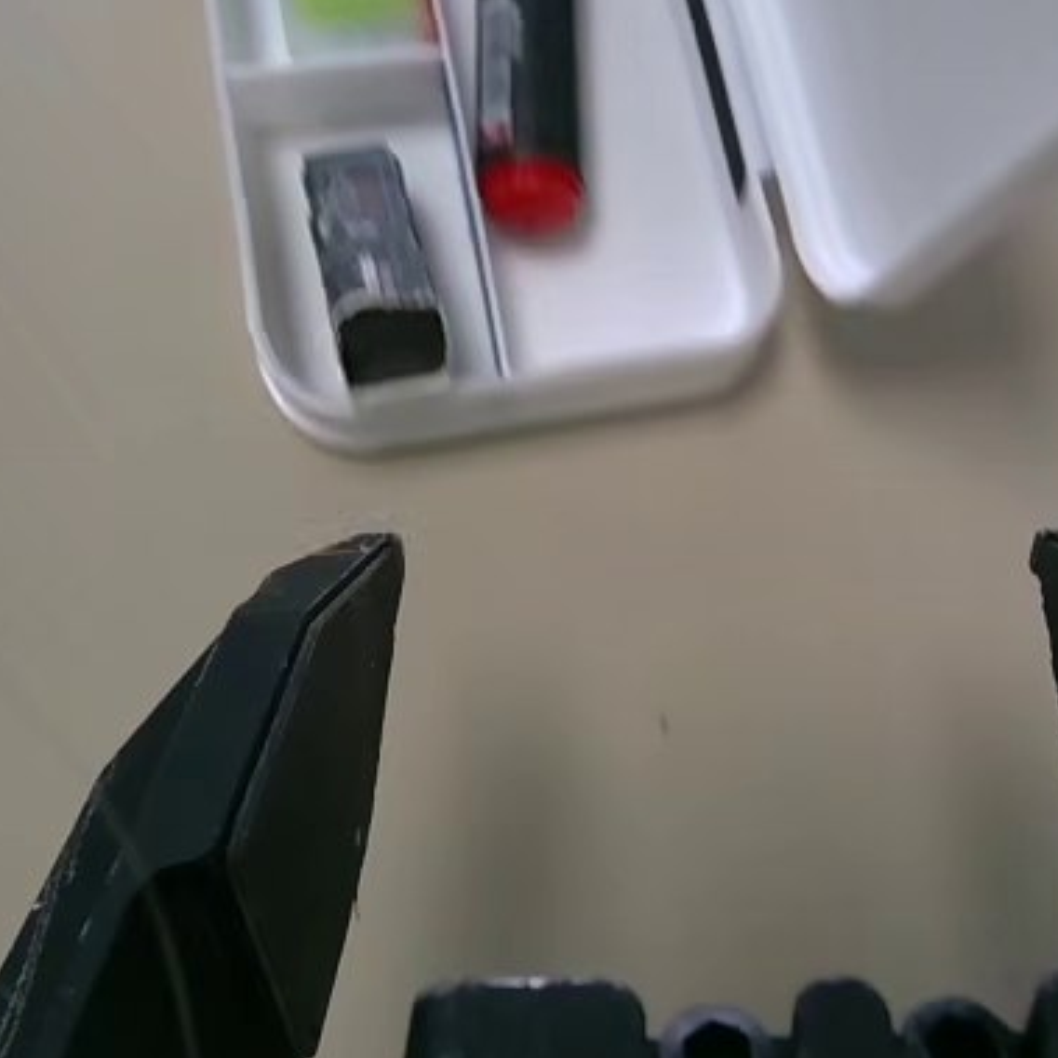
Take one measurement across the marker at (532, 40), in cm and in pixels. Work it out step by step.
Physical span ≈ 1.7 cm
Edges: (478, 40), (576, 40)
Span in pixels = 576 - 478 = 98 px
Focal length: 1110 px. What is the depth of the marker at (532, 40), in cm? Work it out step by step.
Depth = focal length · physical span / span in pixels = 1110 · 1.7 / 98 = 19.3 cm
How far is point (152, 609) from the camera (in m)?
0.170
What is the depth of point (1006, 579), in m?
0.190
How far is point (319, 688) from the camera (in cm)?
9.4
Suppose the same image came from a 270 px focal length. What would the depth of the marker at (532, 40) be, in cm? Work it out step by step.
Depth = focal length · physical span / span in pixels = 270 · 1.7 / 98 = 4.7 cm
